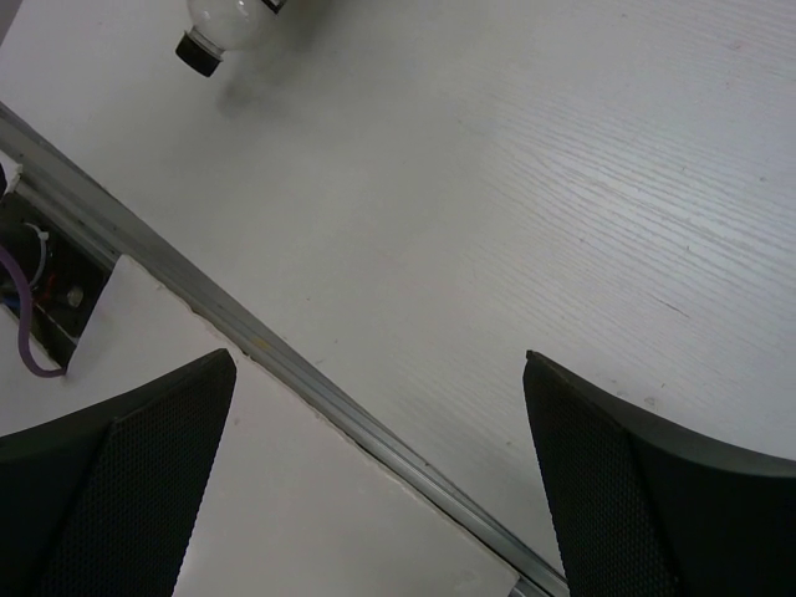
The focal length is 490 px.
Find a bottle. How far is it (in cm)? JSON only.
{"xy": [225, 24], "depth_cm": 35.0}
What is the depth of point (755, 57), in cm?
26.0
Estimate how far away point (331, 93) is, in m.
0.368
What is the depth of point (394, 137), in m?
0.342
